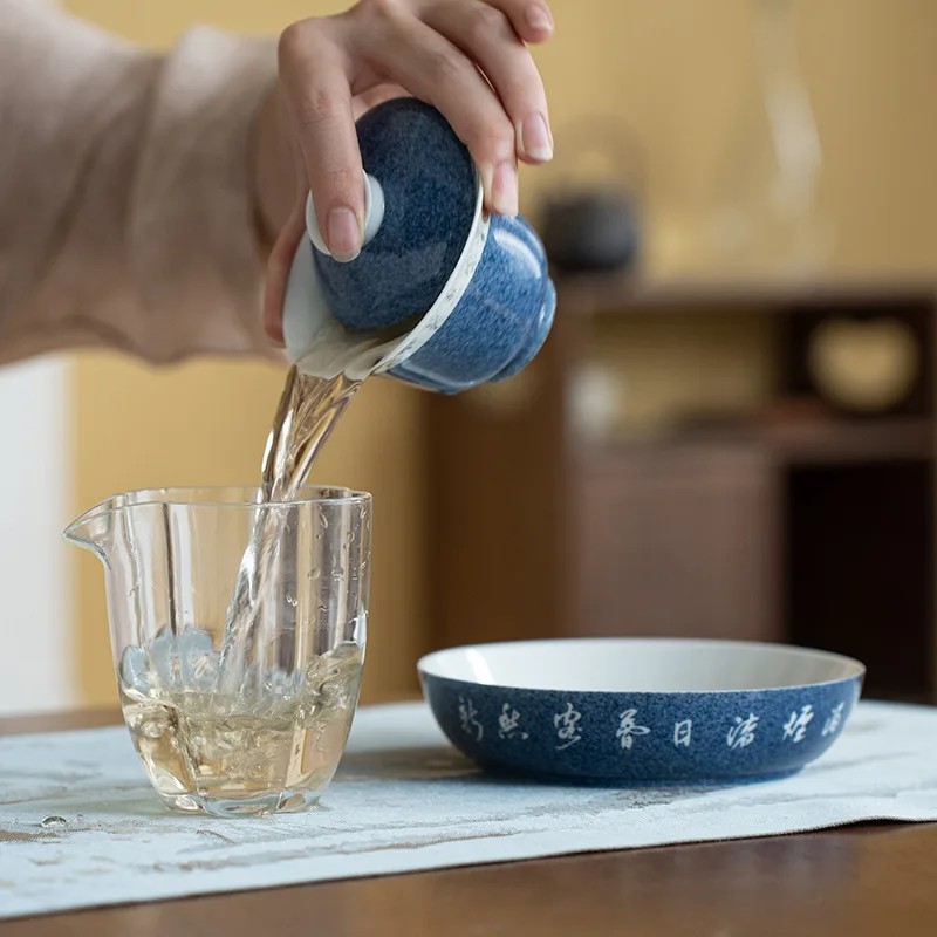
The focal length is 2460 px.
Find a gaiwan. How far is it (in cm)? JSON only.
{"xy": [419, 269], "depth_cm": 81.3}
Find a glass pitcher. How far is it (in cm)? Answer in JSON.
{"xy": [225, 656], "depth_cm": 75.0}
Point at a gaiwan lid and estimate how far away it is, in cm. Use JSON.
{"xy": [403, 219], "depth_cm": 81.3}
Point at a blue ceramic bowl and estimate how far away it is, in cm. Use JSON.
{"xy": [640, 709], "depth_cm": 78.5}
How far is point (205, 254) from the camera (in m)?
1.04
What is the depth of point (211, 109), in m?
1.02
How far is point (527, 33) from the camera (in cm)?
83.4
